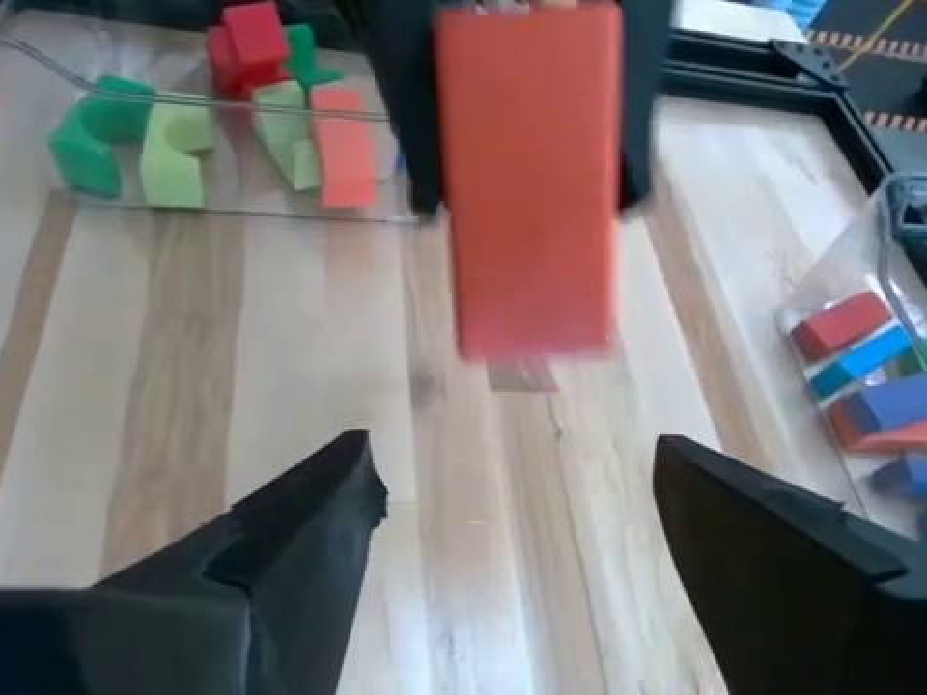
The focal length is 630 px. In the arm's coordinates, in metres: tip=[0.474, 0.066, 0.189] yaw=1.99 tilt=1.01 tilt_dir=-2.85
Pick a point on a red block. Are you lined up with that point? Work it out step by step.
Red block: pixel (835, 327)
Going straight down, the gripper lands at: (401, 657)
Gap right in the picture: about 0.265 m
Gap up in the picture: about 0.198 m
Picture right, in the arm's axes = (cos(yaw), sin(yaw)) = (cos(1.99), sin(1.99)) = (-0.407, 0.913)
Picture up, in the arm's axes = (-sin(yaw), cos(yaw)) = (-0.913, -0.407)
Move = gap right * picture right + gap up * picture up = 0.265 * (-0.407, 0.913) + 0.198 * (-0.913, -0.407) = (-0.289, 0.161) m
Goal = tip + move = (0.474, 0.066) + (-0.289, 0.161) = (0.185, 0.227) m
Distance to move = sqrt((-0.289)^2 + 0.161^2) = 0.331 m
Lined up (within 0.02 m)? 0.331 >= 0.02, so no
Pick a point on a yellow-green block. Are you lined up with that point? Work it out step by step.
Yellow-green block: pixel (178, 126)
Going straight down, the gripper lands at: (401, 657)
Gap right in the picture: about -0.148 m
Gap up in the picture: about 0.260 m
Picture right, in the arm's axes = (cos(yaw), sin(yaw)) = (cos(1.99), sin(1.99)) = (-0.407, 0.913)
Picture up, in the arm's axes = (-sin(yaw), cos(yaw)) = (-0.913, -0.407)
Move = gap right * picture right + gap up * picture up = -0.148 * (-0.407, 0.913) + 0.260 * (-0.913, -0.407) = (-0.177, -0.241) m
Goal = tip + move = (0.474, 0.066) + (-0.177, -0.241) = (0.297, -0.175) m
Distance to move = sqrt((-0.177)^2 + (-0.241)^2) = 0.299 m
Lined up (within 0.02 m)? 0.299 >= 0.02, so no
